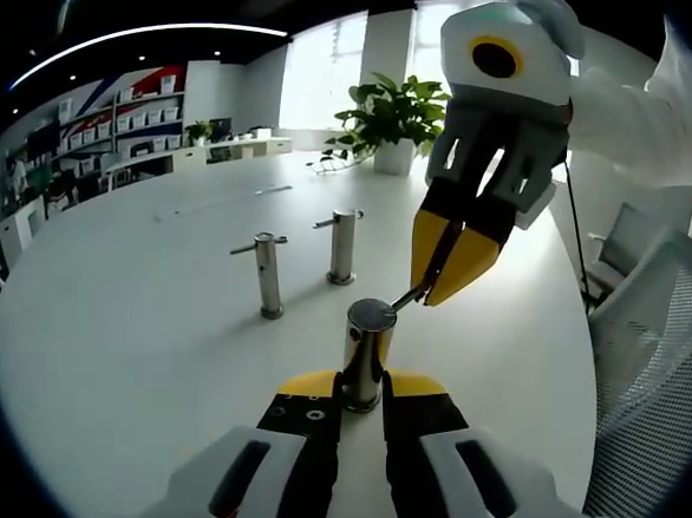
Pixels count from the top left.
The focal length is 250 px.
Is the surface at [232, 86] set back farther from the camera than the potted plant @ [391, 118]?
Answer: yes
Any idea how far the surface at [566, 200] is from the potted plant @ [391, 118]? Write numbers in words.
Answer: two hundred centimetres
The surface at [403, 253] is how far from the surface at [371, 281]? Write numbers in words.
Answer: eight centimetres
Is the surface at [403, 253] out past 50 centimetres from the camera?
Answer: no
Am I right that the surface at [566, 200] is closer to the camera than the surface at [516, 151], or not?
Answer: no
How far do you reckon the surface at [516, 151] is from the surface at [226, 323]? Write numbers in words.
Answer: twenty-two centimetres
